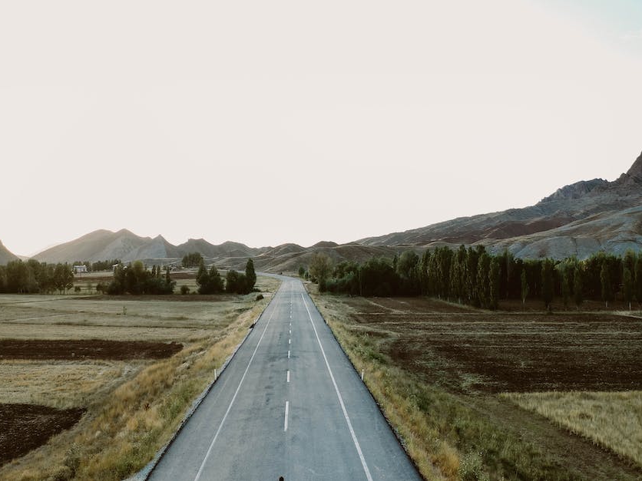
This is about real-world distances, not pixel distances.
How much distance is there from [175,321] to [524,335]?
44312 millimetres

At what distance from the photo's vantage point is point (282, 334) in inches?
1678

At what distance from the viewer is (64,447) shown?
62.5 ft

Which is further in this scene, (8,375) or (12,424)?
(8,375)

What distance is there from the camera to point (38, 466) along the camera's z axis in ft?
55.8

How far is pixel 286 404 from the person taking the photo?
2158cm

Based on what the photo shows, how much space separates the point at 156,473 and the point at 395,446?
8.71m

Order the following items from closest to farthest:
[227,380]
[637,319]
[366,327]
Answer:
[227,380], [366,327], [637,319]

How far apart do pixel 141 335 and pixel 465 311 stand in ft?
163

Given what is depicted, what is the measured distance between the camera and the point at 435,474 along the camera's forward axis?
48.5ft

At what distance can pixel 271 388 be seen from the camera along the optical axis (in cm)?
2446

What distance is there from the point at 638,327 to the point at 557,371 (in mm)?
31569

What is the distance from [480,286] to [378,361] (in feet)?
164

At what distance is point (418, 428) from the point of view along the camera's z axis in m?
18.6

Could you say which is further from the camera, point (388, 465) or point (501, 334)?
point (501, 334)

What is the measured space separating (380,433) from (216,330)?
3731 centimetres

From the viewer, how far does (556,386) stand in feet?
94.5

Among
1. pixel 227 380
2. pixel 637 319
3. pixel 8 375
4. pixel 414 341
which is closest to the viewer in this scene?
pixel 227 380

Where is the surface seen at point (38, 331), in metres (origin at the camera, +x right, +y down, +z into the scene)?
(-33.71, 10.92, 50.70)

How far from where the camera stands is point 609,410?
78.4ft

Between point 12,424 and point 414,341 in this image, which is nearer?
point 12,424

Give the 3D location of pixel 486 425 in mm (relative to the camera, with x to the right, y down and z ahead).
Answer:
(7420, 8387, 20575)

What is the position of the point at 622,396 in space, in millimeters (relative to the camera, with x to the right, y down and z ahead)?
(17161, 8950, 26559)
